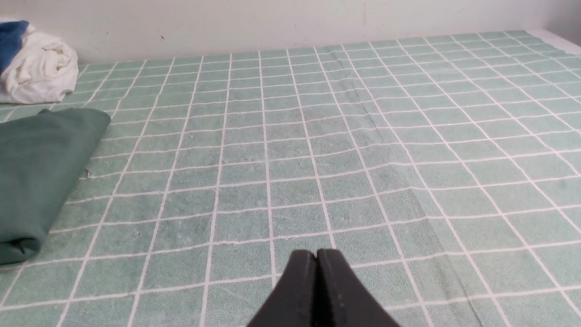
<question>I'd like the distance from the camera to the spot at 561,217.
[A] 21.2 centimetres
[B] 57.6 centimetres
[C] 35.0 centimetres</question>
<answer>[C] 35.0 centimetres</answer>
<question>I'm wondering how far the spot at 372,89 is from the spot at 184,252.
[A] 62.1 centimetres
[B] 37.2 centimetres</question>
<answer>[B] 37.2 centimetres</answer>
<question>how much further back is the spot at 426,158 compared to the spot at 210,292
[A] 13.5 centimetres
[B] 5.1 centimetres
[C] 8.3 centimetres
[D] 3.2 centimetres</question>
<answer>[A] 13.5 centimetres</answer>
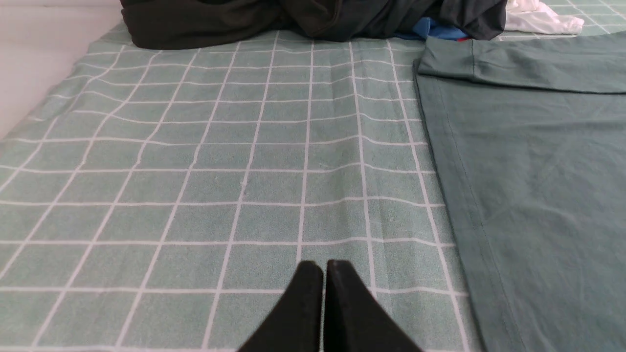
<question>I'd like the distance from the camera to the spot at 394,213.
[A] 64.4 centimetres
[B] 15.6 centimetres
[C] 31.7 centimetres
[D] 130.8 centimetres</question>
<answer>[C] 31.7 centimetres</answer>
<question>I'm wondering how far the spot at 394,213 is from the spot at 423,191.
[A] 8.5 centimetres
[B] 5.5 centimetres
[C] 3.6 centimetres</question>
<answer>[C] 3.6 centimetres</answer>
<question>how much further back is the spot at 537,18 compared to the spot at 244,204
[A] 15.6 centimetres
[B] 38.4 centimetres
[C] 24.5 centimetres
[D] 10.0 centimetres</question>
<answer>[C] 24.5 centimetres</answer>
